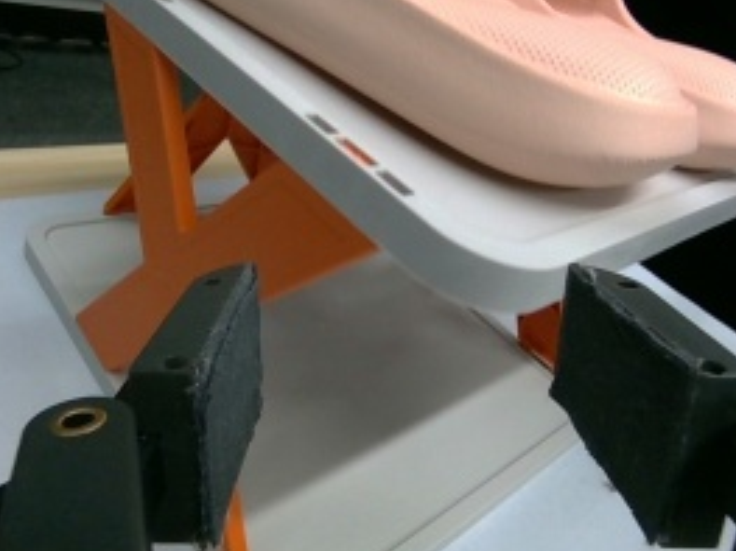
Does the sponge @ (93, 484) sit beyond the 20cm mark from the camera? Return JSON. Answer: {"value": null}
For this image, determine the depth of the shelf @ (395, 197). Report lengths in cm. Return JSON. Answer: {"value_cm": 12.7}
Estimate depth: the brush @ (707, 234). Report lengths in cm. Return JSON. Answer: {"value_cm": null}
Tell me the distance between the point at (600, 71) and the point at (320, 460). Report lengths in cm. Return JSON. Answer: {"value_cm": 19.7}
